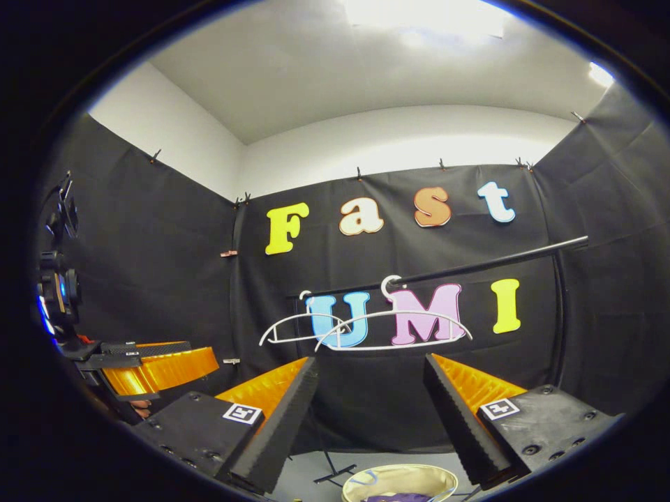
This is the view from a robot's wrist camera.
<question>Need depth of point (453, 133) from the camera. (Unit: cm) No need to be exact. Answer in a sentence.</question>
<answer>From the viewpoint of this photo, point (453, 133) is 151 centimetres away.</answer>
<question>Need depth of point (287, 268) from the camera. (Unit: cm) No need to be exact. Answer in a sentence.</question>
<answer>From the viewpoint of this photo, point (287, 268) is 117 centimetres away.</answer>
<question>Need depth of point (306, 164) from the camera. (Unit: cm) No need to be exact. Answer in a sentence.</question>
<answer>From the viewpoint of this photo, point (306, 164) is 177 centimetres away.</answer>
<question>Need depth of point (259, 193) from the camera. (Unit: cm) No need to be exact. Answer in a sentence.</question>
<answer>From the viewpoint of this photo, point (259, 193) is 145 centimetres away.</answer>
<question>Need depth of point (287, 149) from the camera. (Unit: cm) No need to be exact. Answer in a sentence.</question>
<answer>From the viewpoint of this photo, point (287, 149) is 191 centimetres away.</answer>
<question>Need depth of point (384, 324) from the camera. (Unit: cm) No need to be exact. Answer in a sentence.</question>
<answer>From the viewpoint of this photo, point (384, 324) is 96 centimetres away.</answer>
